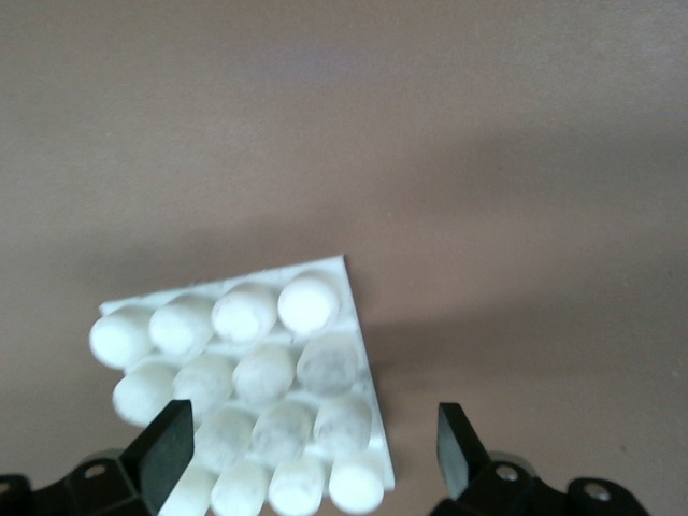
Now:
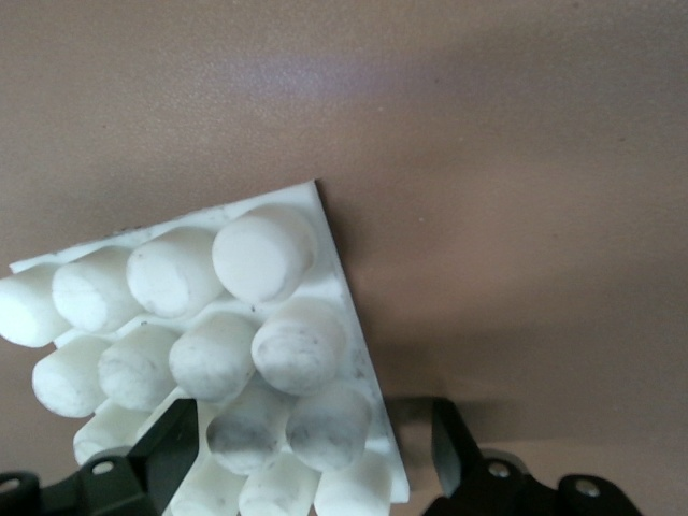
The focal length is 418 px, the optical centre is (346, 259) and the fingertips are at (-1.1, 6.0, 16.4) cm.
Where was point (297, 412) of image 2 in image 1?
[324, 412]
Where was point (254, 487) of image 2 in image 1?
[284, 474]
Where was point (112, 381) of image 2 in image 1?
[185, 393]
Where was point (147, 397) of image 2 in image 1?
[211, 404]
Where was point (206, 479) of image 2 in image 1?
[243, 473]
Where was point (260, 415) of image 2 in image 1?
[294, 416]
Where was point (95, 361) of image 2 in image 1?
[170, 378]
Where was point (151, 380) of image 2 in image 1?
[215, 391]
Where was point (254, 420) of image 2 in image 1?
[290, 420]
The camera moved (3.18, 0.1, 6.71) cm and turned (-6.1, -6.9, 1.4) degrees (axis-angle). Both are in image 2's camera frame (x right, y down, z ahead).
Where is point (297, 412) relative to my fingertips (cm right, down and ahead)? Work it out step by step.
Match in image 1: (324, 412)
Lens distortion: small
Without the rotation = (324, 412) rotated by (6.1, 6.9, -1.4) degrees = (377, 363)
Disparity in x = 377 - 297 = 80 px
Pixels from centre = 377 - 346 = 31 px
Depth = (focal length * move right - pixels from centre * move ahead) / disparity = (418 * 3.18 - 31 * 6.71) / 80 = (1329.24 - 208.01) / 80 = 1121.23 / 80 = 14.0 cm
Right of the camera = (x - centre x) * depth / focal length = (297 - 346) * 14.0 / 418 = -1.6 cm
Down from the camera = (y - centre y) * depth / focal length = (412 - 259) * 14.0 / 418 = 5.1 cm
From the fingertips = (right, down, depth) - fingertips = (-1.6, 5.1, 14.0) - (-1.1, 6.0, 16.4) = (-0.5, -0.9, -2.4) cm
Between the fingers? maybe
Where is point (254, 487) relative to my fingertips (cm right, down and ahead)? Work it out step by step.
Match in image 1: (284, 474)
Lens distortion: small
Without the rotation = (284, 474) rotated by (6.1, 6.9, -1.4) degrees = (341, 419)
Disparity in x = 341 - 254 = 87 px
Pixels from centre = 341 - 346 = -5 px
Depth = (focal length * move right - pixels from centre * move ahead) / disparity = (418 * 3.18 - (-5) * 6.71) / 87 = (1329.24 - (-33.55)) / 87 = 1362.79 / 87 = 15.7 cm
Right of the camera = (x - centre x) * depth / focal length = (254 - 346) * 15.7 / 418 = -3.5 cm
Down from the camera = (y - centre y) * depth / focal length = (487 - 259) * 15.7 / 418 = 8.6 cm
From the fingertips = (right, down, depth) - fingertips = (-3.5, 8.6, 15.7) - (-1.1, 6.0, 16.4) = (-2.4, 2.6, -0.7) cm
Between the fingers? no
